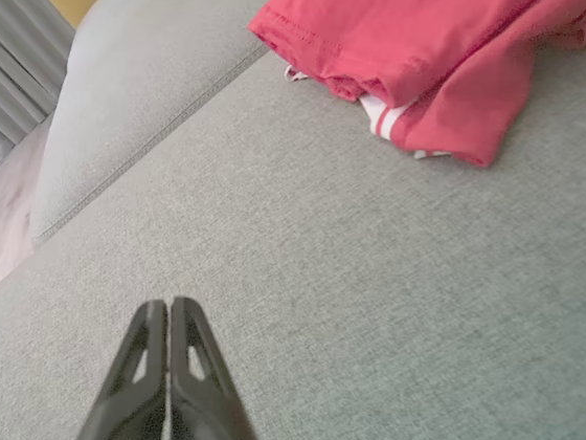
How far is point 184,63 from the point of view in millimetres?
656

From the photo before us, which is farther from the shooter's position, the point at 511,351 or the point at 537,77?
the point at 537,77

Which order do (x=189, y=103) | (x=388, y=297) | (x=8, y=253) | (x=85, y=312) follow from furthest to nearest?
(x=8, y=253) > (x=189, y=103) > (x=85, y=312) > (x=388, y=297)

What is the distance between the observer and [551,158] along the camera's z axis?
20.1cm

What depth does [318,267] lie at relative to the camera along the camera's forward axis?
8.50 inches

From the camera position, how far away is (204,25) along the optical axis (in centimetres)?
70.3

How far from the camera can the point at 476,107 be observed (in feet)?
0.700

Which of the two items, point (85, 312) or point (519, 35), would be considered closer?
point (519, 35)

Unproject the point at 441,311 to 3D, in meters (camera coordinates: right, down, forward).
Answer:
(0.046, 0.030, 0.180)

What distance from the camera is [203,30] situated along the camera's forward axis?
69.1 cm

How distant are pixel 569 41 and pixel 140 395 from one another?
0.221 metres

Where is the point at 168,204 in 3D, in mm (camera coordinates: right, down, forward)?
(-77, -10, 321)

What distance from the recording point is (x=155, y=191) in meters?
0.353

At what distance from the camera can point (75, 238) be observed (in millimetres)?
391

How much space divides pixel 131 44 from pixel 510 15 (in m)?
0.814

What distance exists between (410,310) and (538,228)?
0.046 meters

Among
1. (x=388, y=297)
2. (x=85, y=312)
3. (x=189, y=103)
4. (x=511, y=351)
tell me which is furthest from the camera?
(x=189, y=103)

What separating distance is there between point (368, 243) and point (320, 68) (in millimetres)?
117

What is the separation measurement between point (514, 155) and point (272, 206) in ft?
0.330

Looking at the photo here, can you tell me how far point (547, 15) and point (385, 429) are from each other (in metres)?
0.154

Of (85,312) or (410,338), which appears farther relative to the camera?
(85,312)

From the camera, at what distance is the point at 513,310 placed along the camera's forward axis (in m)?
0.171

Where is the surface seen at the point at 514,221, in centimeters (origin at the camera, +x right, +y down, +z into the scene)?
(7.0, 0.1, 19.1)
